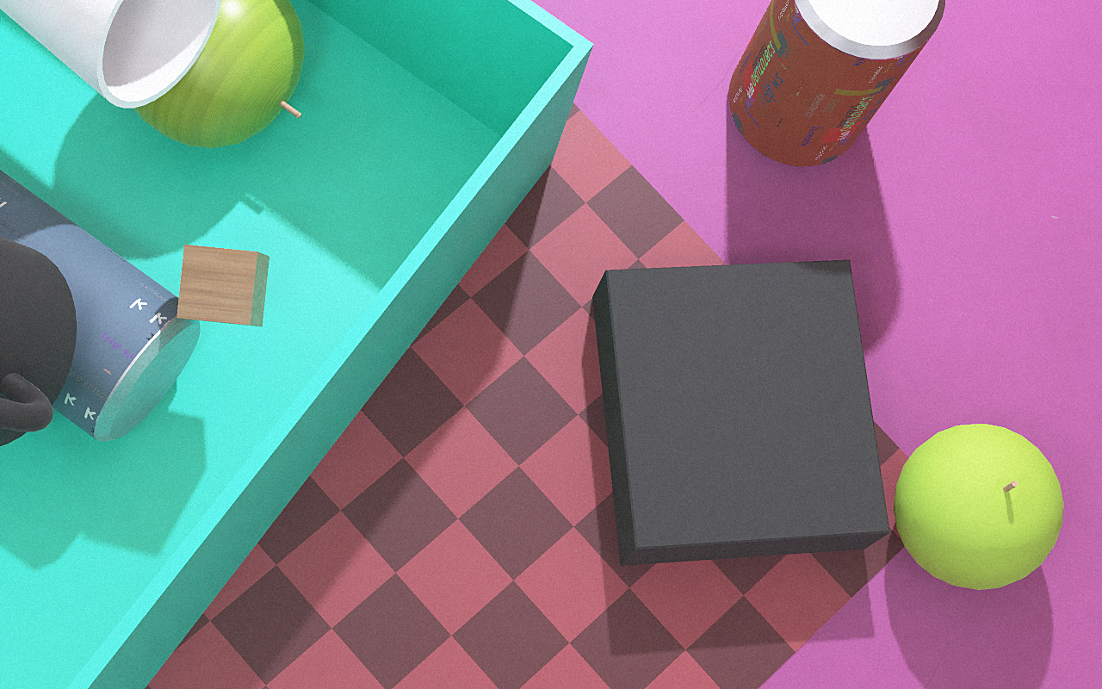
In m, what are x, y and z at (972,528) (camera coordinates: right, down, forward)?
(0.173, 0.076, 0.765)

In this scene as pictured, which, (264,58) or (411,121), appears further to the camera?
(411,121)

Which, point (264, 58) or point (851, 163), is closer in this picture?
point (264, 58)

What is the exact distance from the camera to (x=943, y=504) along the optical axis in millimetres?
770

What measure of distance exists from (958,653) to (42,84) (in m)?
0.476

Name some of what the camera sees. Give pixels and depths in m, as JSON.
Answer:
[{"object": "can", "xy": [824, 72], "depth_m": 0.778}]

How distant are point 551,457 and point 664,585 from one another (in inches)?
2.90

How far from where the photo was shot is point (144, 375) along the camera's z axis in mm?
738

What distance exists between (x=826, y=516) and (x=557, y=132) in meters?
0.201

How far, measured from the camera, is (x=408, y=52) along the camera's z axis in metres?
0.838

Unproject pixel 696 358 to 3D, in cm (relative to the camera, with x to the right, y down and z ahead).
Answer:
(6.2, 0.6, 79.5)

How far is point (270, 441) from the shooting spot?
0.675m

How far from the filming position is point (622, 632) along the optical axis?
0.793m

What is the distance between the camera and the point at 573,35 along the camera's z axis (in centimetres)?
74.1

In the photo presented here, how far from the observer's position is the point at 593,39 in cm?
87.6

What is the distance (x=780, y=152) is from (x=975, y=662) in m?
0.245

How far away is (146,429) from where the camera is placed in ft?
2.586

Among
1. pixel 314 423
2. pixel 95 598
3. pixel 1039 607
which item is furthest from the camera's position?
pixel 1039 607
